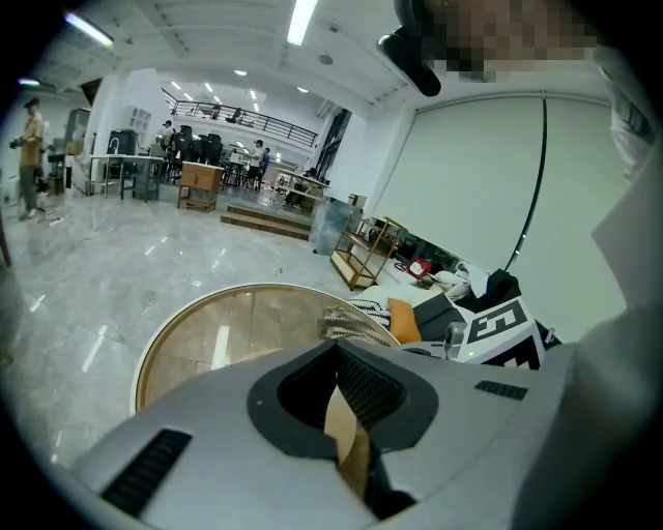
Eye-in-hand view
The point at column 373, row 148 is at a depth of 2.14 metres.
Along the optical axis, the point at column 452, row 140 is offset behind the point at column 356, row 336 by 0.66 metres.
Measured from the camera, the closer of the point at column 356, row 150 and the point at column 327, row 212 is the point at column 327, row 212.
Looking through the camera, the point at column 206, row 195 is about 2.05 metres away.
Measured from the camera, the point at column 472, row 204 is 1.04 metres away.
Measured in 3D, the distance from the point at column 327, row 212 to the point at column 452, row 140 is 1.69 metres.
